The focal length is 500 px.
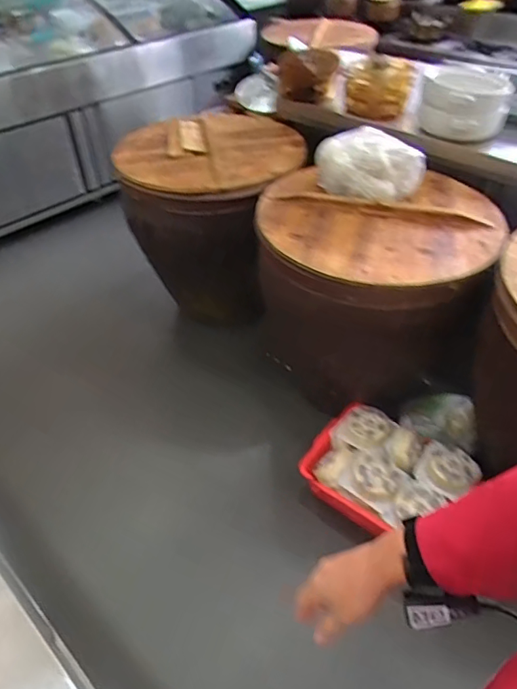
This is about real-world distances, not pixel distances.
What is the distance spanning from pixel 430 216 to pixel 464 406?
71.5 cm

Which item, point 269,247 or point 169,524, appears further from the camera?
point 169,524

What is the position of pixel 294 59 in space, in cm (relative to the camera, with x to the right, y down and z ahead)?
(15.6, -124.2, 217.5)

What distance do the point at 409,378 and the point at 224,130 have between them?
1.230 m

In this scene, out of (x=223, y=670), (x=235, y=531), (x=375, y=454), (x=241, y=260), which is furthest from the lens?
(x=241, y=260)

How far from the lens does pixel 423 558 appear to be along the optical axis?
0.463 meters

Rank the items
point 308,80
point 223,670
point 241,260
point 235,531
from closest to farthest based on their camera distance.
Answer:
point 223,670
point 235,531
point 241,260
point 308,80

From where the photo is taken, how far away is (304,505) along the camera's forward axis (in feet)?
5.395

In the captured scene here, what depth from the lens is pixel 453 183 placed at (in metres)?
1.674

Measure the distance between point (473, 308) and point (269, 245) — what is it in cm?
57.8

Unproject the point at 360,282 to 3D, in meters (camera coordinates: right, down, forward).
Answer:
(0.258, -0.157, 1.260)

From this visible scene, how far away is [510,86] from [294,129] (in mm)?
794

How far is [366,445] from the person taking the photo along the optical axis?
1577 mm

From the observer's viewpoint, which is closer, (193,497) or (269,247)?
(269,247)

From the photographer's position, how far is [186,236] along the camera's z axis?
73.72 inches

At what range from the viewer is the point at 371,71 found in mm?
2069

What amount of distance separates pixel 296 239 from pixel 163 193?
22.15 inches

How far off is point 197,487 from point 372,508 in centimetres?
59.4

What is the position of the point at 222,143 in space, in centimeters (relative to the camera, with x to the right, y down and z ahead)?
(-14.7, -81.2, 201.5)

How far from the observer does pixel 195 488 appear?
5.531 feet

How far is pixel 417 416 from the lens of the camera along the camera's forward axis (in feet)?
5.979

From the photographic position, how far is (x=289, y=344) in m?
1.577

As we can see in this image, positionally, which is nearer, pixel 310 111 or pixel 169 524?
pixel 169 524
